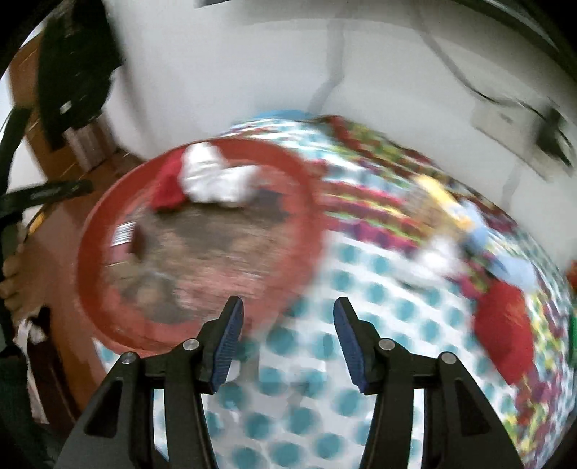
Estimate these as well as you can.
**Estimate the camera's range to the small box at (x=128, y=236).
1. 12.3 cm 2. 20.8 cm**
2. 20.8 cm

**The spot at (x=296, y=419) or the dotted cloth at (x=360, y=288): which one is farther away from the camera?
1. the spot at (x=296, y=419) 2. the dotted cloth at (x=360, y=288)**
2. the dotted cloth at (x=360, y=288)

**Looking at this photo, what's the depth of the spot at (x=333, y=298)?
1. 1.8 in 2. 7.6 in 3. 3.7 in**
2. 7.6 in

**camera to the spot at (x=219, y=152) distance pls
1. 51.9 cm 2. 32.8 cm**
2. 32.8 cm

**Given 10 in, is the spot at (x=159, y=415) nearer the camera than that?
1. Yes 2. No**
1. Yes

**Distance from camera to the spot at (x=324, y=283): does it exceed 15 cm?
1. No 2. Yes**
2. Yes

